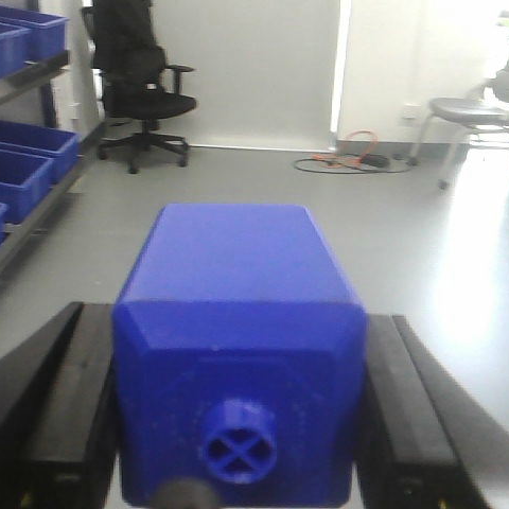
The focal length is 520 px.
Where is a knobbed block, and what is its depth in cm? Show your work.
Location: (240, 371)
Edge pixels: (115, 356), (364, 356)
Size in the image = 364 - 115 = 249 px
Actual size: about 4.3 cm
Distance = focal length * actual size / size in the image = 520 * 4.3 / 249 = 9.0 cm
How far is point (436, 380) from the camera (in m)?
0.089
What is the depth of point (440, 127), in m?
3.390
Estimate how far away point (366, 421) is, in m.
0.089
